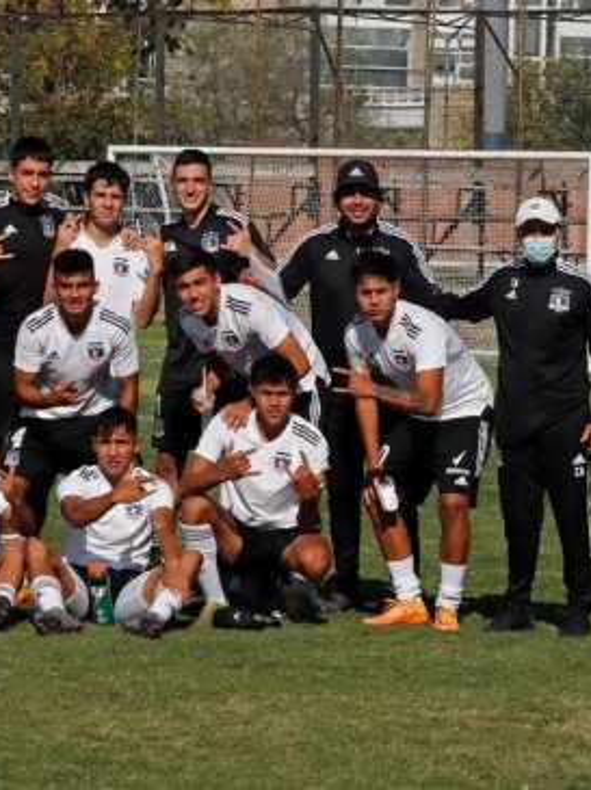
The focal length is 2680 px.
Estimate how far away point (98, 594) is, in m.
12.81
